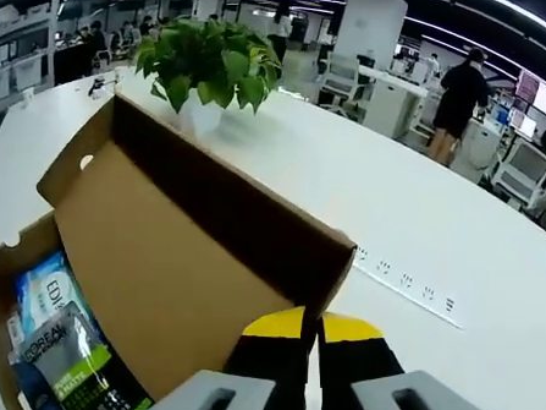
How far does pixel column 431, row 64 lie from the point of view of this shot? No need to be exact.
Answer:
4.0 m
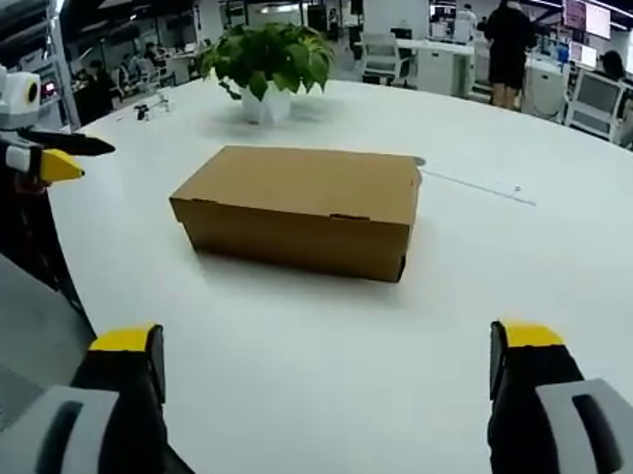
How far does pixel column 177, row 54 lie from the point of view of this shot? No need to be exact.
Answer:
4.6 m
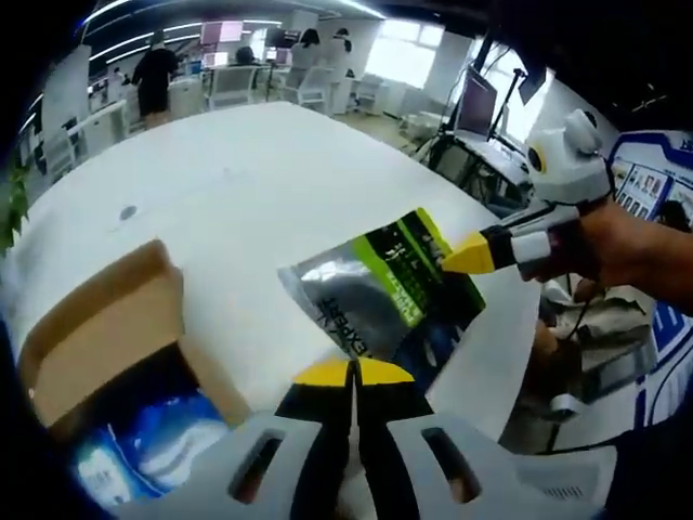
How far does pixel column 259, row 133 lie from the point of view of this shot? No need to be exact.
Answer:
0.5 m
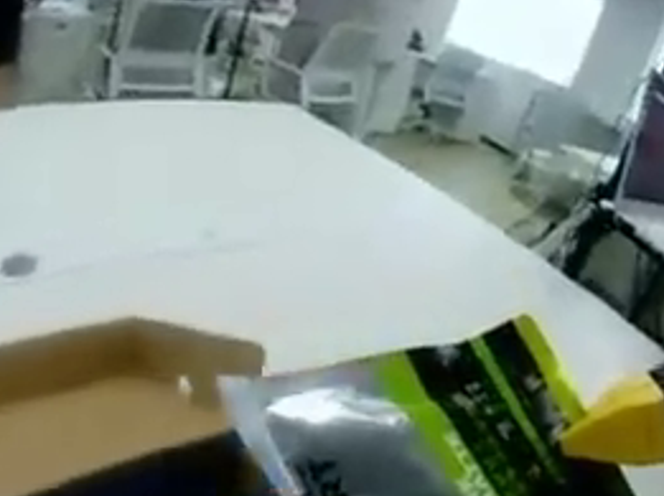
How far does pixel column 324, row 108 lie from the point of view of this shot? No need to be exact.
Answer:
3.1 m
